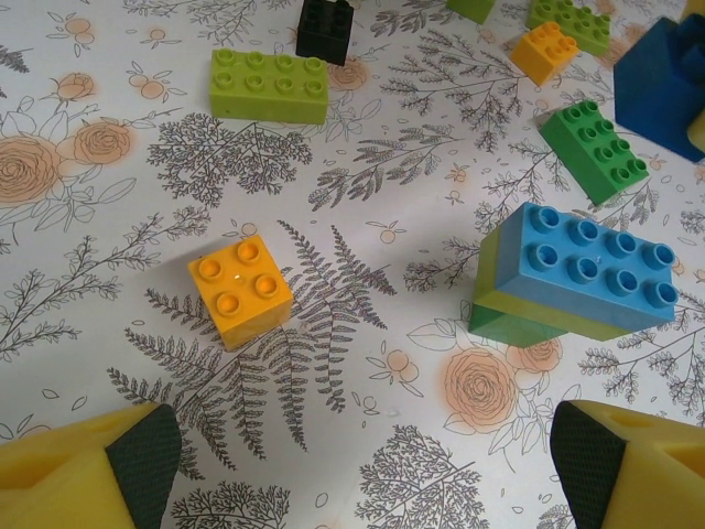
Camera-to-point at [331, 493] range? Measure in millimetres. Just the number.
Answer:
183
what is distance of the point at [438, 261] to the camera
Measure in millimetres. Just the number.
Answer:
235
how far away is the point at [426, 36] from the camera in this shot
Measure in millimetres. Just the number.
Answer:
300
Which is farther out, the point at [336, 439] or the point at [356, 131]?
Answer:
point at [356, 131]
Calculate the distance from the point at [336, 439] to the point at [55, 476]. Measure in millimetres. Just the number.
Answer:
142
